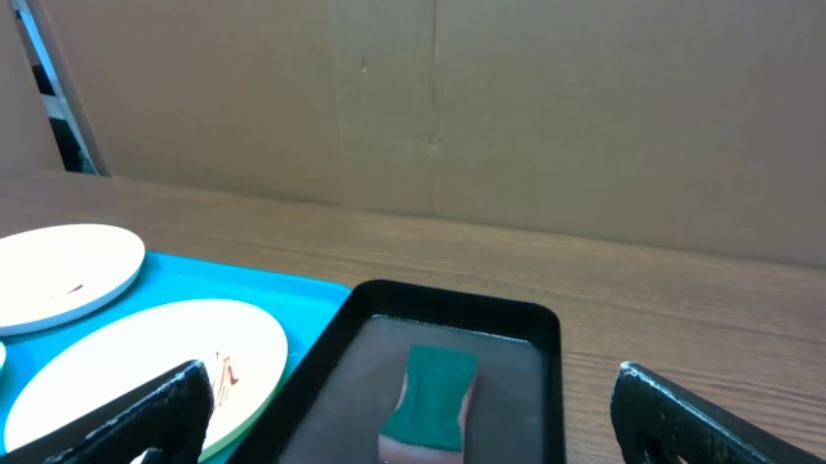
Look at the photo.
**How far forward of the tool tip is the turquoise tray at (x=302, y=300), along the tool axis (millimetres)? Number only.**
300

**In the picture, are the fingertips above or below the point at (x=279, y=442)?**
above

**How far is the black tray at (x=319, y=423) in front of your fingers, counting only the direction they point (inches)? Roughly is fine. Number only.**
6

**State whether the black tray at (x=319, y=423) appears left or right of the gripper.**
left

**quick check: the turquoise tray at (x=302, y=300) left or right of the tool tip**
left

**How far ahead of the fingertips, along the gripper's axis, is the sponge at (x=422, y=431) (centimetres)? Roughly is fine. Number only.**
12

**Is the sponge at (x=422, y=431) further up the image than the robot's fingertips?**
no

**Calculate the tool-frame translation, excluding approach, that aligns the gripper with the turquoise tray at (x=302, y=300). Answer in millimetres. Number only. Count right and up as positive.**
-115, -181

